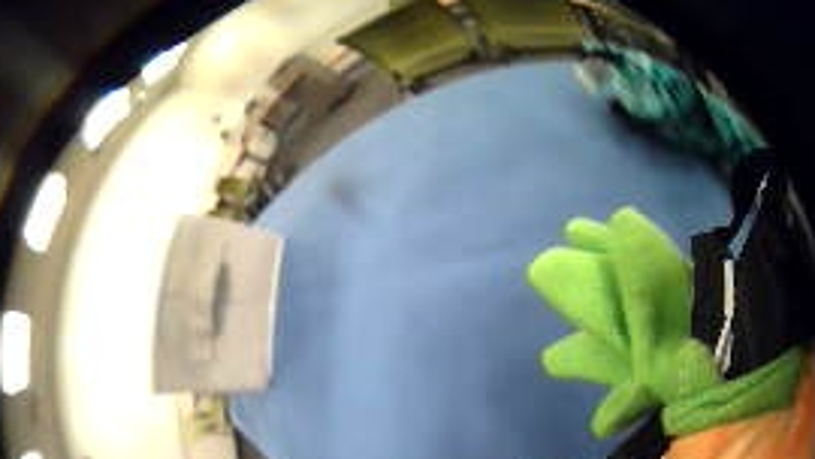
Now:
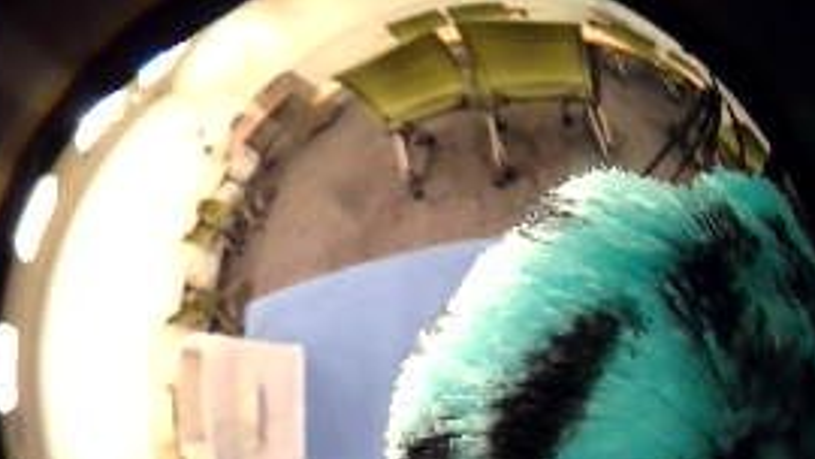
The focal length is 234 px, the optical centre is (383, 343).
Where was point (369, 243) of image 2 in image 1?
hidden
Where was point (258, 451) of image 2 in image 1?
[223, 348]
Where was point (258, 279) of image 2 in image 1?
hidden
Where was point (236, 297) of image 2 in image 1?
hidden
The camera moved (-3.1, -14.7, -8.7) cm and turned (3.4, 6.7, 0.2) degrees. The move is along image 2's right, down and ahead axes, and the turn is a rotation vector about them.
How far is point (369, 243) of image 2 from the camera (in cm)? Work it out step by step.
In image 1: hidden, so can't triangulate
Depth by eye ≈ 132.6 cm
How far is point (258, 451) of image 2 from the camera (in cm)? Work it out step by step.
In image 1: (223, 348)
Lens distortion: too large to triangulate
Depth by eye ≈ 31.6 cm
